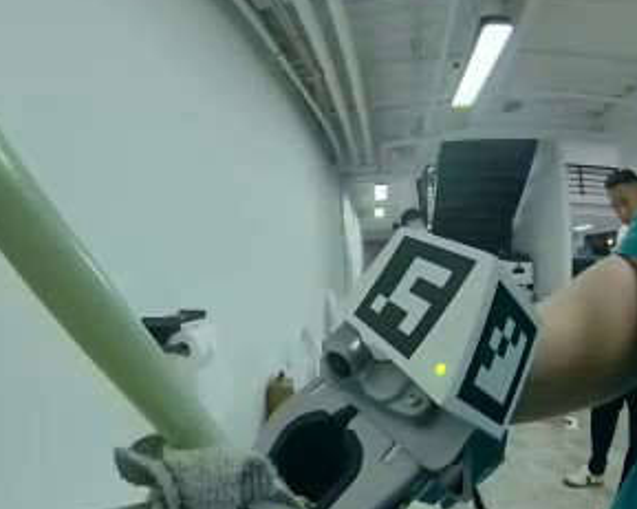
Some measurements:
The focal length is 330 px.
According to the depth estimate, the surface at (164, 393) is 8.3 cm from the camera.
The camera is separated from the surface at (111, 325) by 7.5 cm.
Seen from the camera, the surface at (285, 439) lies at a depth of 18.5 cm.
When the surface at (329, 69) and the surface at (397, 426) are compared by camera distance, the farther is the surface at (329, 69).
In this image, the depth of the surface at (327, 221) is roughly 368.5 cm.
